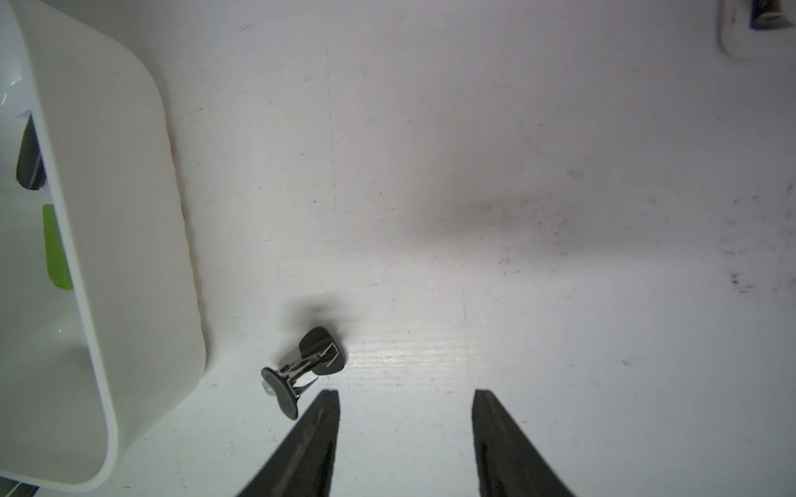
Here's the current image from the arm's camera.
The fingertips would draw level with the storage box at pixel x=129, y=194 after a forward move of 3.1 inches.
To face the storage box at pixel x=129, y=194 head-on, the hand should translate 5.6 inches left and 1.8 inches up.
